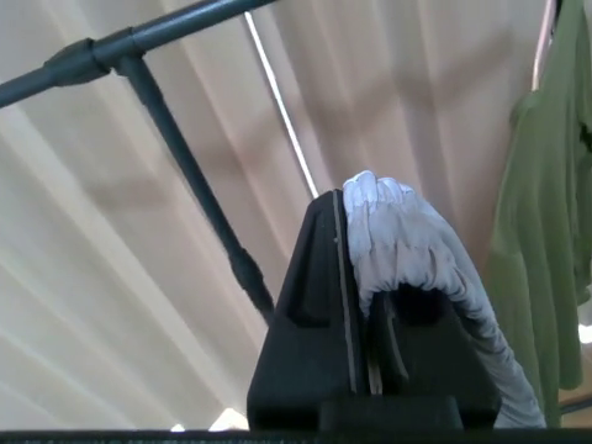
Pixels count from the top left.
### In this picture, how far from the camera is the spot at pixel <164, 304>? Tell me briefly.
That's 0.946 metres.

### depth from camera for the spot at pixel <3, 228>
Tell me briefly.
Roughly 0.796 metres from the viewpoint.

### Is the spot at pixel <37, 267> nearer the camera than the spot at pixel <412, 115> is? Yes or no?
No.

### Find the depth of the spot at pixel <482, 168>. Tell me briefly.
I'd say 0.772 metres.

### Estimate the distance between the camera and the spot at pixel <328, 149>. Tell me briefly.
The camera is 0.742 metres from the spot at pixel <328, 149>.

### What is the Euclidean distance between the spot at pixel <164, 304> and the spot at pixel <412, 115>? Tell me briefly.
The distance is about 0.679 metres.

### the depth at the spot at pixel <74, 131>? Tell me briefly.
Approximately 0.685 metres.

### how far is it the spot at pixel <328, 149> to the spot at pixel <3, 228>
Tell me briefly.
It's about 0.639 metres.

